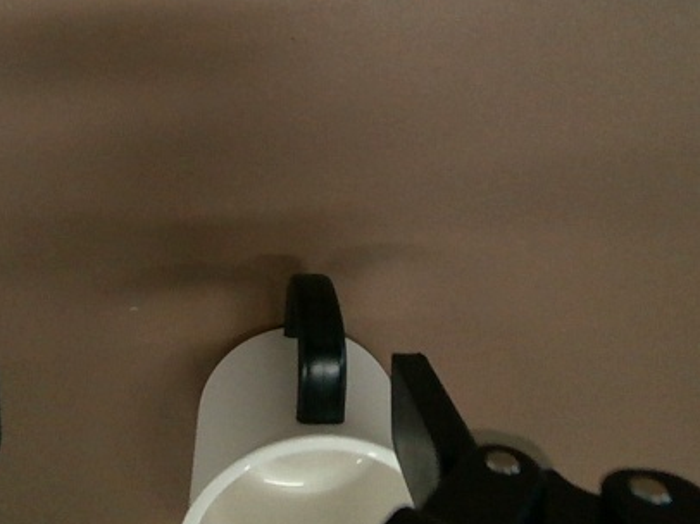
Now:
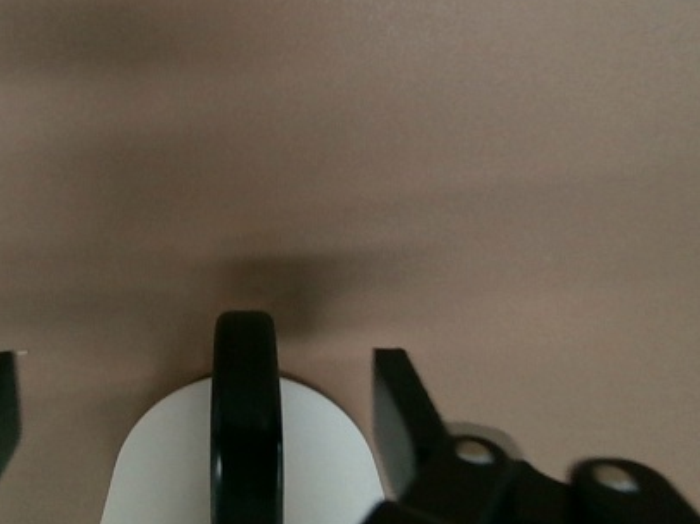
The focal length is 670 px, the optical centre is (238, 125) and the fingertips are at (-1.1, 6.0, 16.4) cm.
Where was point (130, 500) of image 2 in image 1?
[217, 430]
